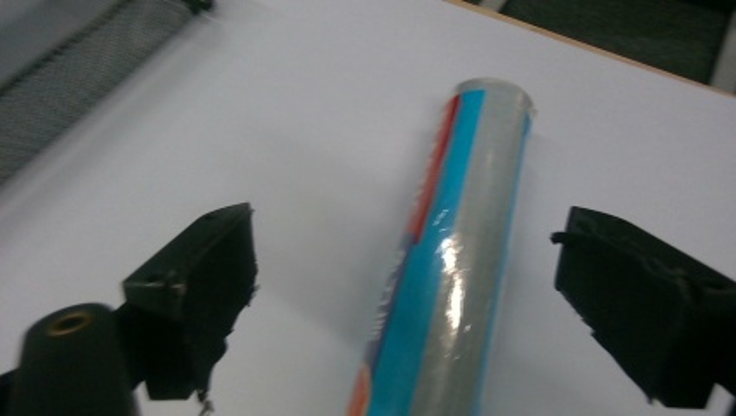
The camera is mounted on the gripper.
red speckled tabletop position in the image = red speckled tabletop not visible
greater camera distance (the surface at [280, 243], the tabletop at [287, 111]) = the tabletop at [287, 111]
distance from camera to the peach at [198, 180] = not visible
